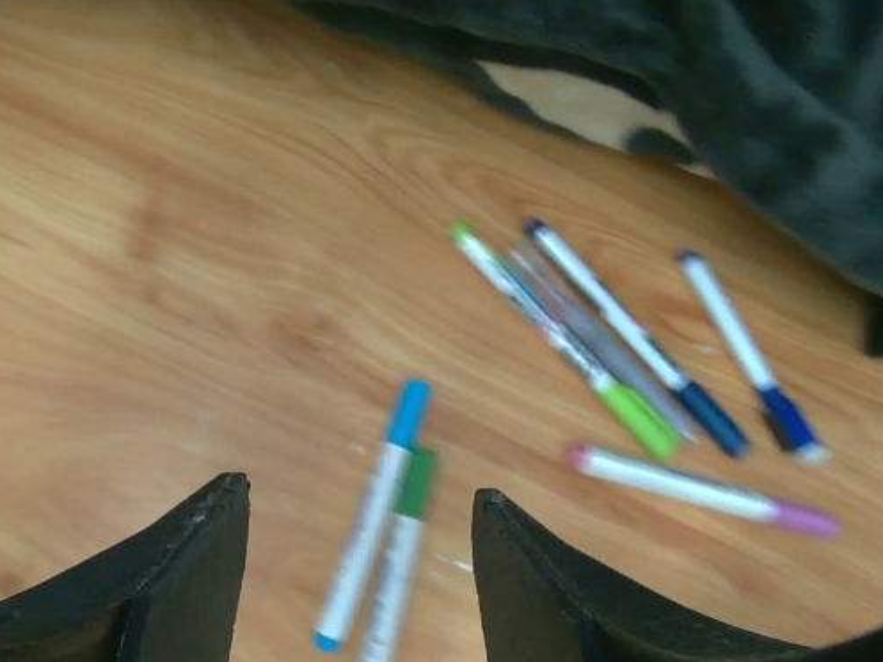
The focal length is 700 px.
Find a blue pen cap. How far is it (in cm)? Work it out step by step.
Position in the image: (693, 396)
Edge pixels: (685, 387), (744, 454)
Apparent size = √((744 - 685)² + (454 - 387)²) = 89 px
Real size ≈ 3.9 cm
Distance = focal length × real size / apparent size = 700 × 3.9 / 89 = 30.7 cm
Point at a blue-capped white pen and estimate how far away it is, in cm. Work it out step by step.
Position in the image: (791, 428)
Edge pixels: (680, 254), (813, 461)
Apparent size = √((813 - 680)² + (461 - 254)²) = 246 px
Real size ≈ 11.1 cm
Distance = focal length × real size / apparent size = 700 × 11.1 / 246 = 31.6 cm
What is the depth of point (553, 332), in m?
0.311
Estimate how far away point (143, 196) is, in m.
0.321
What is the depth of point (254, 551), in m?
0.304
